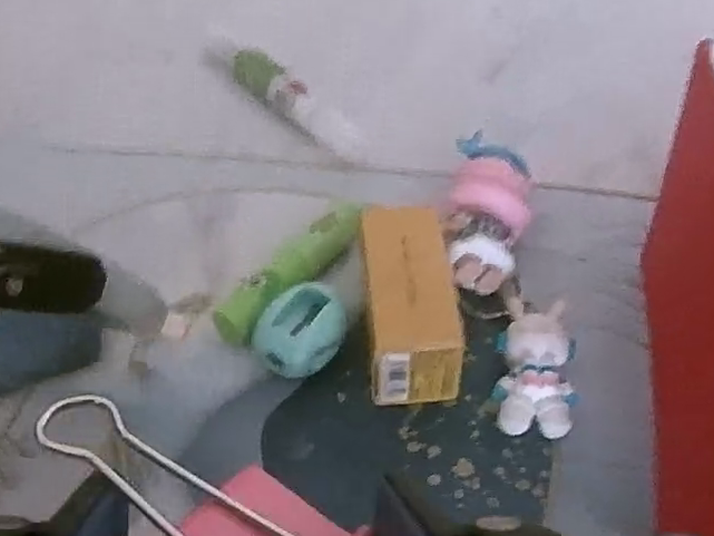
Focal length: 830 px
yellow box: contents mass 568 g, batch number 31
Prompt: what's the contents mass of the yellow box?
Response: 568 g

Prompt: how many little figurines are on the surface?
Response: There are two figurines.

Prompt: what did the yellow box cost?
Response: Can't tell the price from a photo.

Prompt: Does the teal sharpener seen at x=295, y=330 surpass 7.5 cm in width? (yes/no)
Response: no

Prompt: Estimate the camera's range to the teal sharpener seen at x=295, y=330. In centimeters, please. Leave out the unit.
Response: 29.6

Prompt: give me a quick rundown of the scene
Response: A yellow-orange box stands in the middle of a pale and dark patterned surface, with two small figurines to its right and a green cylinder and a rounded teal object to its left. A green-and-white tube lies further back, and a red panel runs along the right edge. In the foreground there's a bent metal wire loop and something pink.

